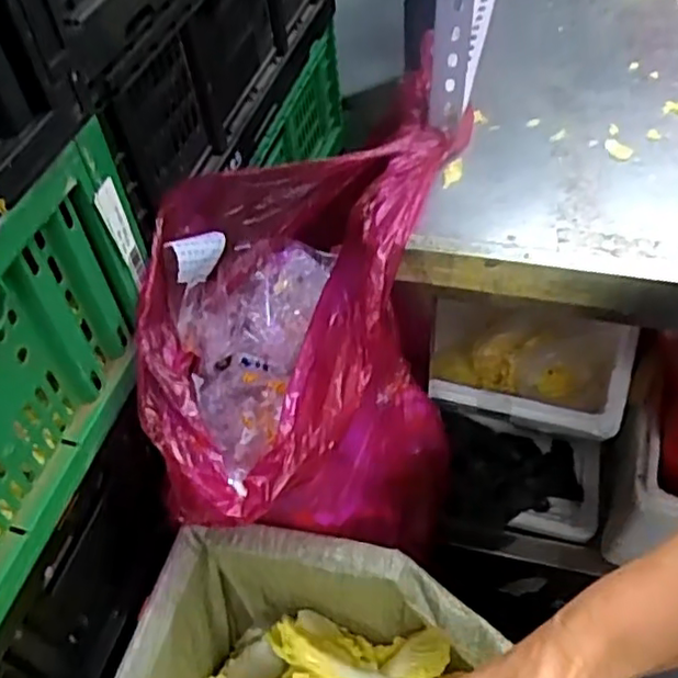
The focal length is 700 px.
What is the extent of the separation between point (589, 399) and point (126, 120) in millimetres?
678

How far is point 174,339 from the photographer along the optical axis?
0.644m

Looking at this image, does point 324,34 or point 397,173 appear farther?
point 324,34

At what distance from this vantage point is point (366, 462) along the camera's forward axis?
0.698 m

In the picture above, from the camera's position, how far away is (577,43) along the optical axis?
795 mm

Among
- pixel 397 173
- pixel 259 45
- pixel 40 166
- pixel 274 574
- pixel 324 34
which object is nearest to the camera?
pixel 40 166

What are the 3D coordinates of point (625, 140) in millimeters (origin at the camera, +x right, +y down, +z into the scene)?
(281, -194, 690)

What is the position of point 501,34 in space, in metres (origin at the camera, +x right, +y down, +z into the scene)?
(0.188, -0.352, 0.815)

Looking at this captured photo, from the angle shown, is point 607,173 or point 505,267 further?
point 607,173

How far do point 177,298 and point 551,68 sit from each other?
1.547ft

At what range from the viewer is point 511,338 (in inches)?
38.01

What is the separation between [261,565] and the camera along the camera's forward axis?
0.694 metres

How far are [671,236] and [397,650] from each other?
49.7 centimetres

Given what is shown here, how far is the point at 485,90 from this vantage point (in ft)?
2.390

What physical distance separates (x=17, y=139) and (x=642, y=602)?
0.424 m

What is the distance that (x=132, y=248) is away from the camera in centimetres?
57.0

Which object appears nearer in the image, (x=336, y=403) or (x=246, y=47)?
(x=336, y=403)

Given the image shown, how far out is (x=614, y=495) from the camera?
3.328ft

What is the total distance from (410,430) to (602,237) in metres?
0.249

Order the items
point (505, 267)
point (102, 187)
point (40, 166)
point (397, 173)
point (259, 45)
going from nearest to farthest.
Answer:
point (40, 166)
point (102, 187)
point (505, 267)
point (397, 173)
point (259, 45)

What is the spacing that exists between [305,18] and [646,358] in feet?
1.989

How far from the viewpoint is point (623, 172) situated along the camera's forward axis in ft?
2.155

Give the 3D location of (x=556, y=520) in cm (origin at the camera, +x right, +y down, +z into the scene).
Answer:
(31.2, 26.0, 100.8)
